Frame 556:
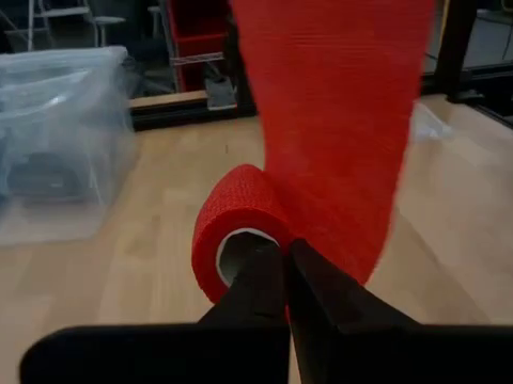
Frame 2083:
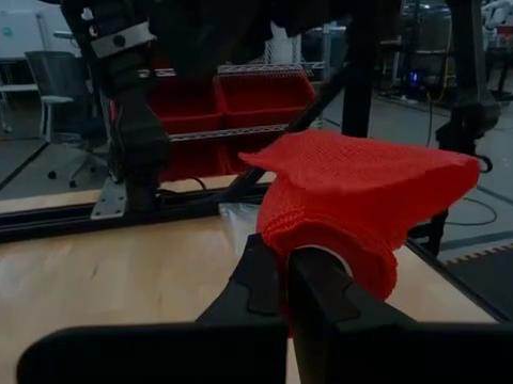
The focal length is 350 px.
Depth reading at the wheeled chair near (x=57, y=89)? approximately 279.7 cm
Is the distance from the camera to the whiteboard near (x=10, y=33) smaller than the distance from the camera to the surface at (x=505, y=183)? no
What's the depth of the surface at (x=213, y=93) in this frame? approximately 197.2 cm
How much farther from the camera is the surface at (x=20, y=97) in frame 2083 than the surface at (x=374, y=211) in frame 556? 424.2 cm
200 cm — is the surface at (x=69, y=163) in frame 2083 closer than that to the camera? no
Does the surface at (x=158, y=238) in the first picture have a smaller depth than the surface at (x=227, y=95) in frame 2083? yes
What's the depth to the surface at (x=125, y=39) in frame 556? approximately 279.5 cm
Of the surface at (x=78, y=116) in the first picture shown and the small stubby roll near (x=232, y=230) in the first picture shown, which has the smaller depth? the small stubby roll near (x=232, y=230) in the first picture shown
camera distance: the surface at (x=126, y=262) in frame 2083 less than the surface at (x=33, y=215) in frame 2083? yes
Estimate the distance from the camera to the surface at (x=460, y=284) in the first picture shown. approximately 28.5 cm
